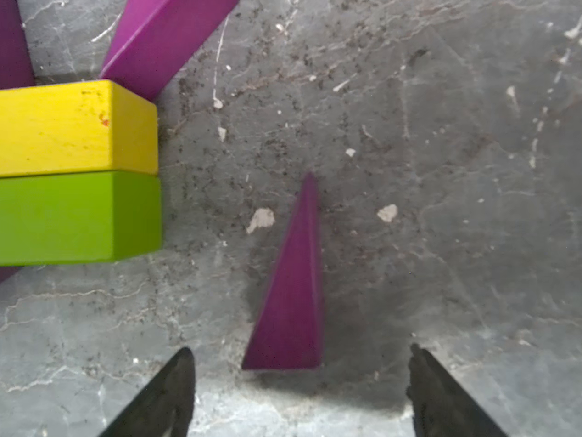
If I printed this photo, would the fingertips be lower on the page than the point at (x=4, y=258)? Yes.
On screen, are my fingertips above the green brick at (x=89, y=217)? No.
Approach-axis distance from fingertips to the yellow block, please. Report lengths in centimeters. 4 centimeters.
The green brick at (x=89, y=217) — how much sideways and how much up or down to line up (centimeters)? 7 centimeters to the left, 3 centimeters up.
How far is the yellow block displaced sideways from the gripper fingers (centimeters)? 8 centimeters to the left.
